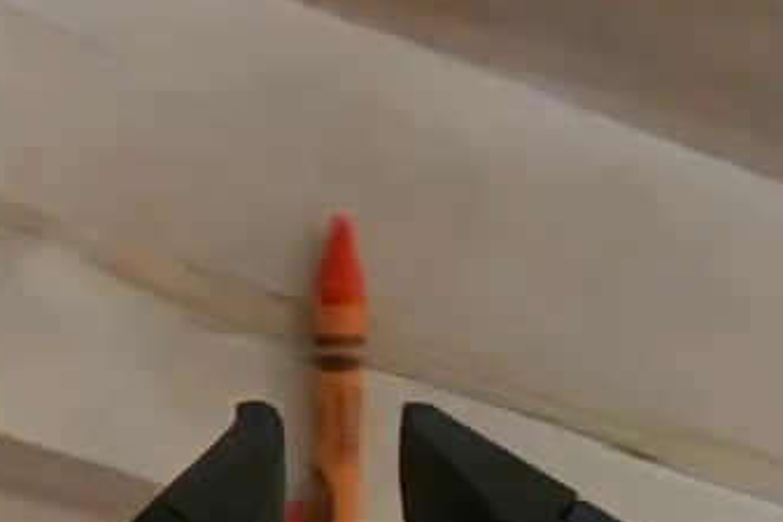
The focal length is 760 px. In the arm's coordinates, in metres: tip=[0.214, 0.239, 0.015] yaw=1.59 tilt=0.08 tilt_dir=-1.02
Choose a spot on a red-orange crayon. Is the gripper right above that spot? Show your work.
Red-orange crayon: at (329, 446)
Where the gripper would land: (352, 370)
Offset right in the image: about -0.003 m
Offset up in the image: about -0.015 m
Image right, in the arm's axes = (cos(yaw), sin(yaw)) = (cos(1.59), sin(1.59)) = (-0.019, 1.000)
Image up, in the arm's axes = (-sin(yaw), cos(yaw)) = (-1.000, -0.019)
Move = offset right * image right + offset up * image up = -0.003 * (-0.019, 1.000) + (-0.015) * (-1.000, -0.019) = (0.015, -0.003) m
Target = tip + move = (0.214, 0.239) + (0.015, -0.003) = (0.229, 0.236) m
Length of the move = sqrt(0.015^2 + (-0.003)^2) = 0.015 m
Lined up (within 0.02 m)? 0.015 < 0.02, so yes
